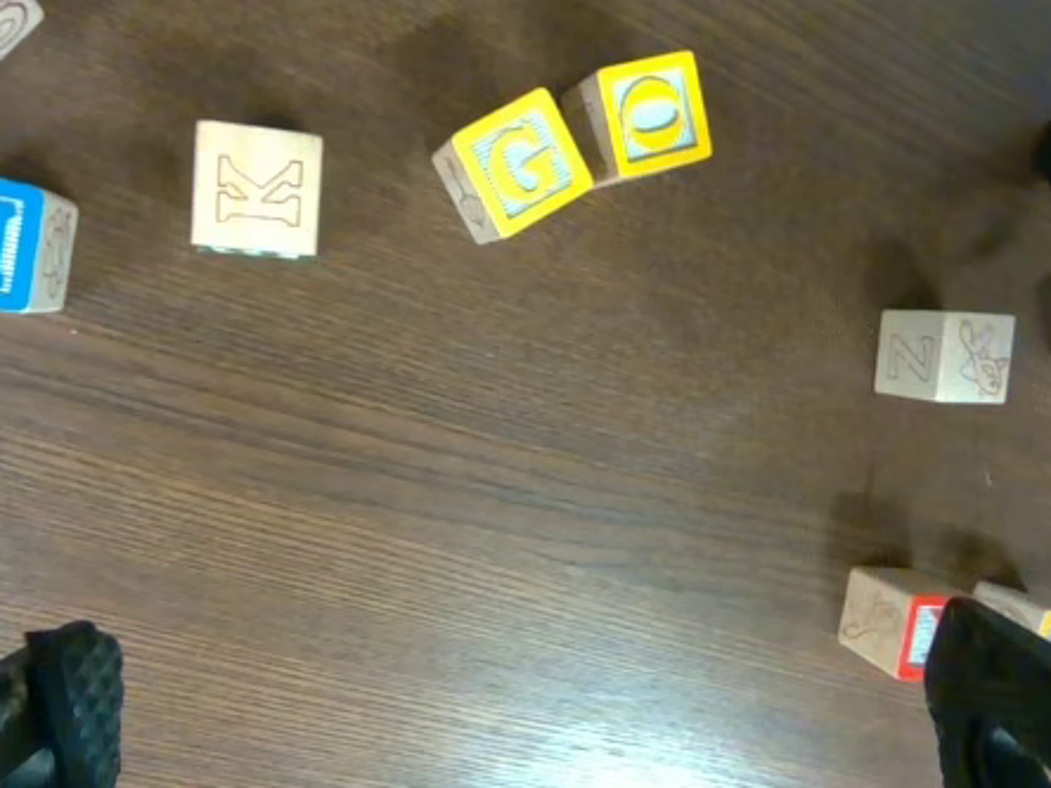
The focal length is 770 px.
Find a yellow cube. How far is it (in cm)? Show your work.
Location: (633, 107)
Opposite edges: (625, 66), (650, 174)
Span in the image = sqrt((650 - 625)**2 + (174 - 66)**2) = 111 px
Physical span ~ 3.0 cm
Distance = focal length * physical span / span in the image = 770 * 3.0 / 111 = 20.8 cm
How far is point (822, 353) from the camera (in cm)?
27.3
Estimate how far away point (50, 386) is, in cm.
21.1
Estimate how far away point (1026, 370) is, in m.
0.299
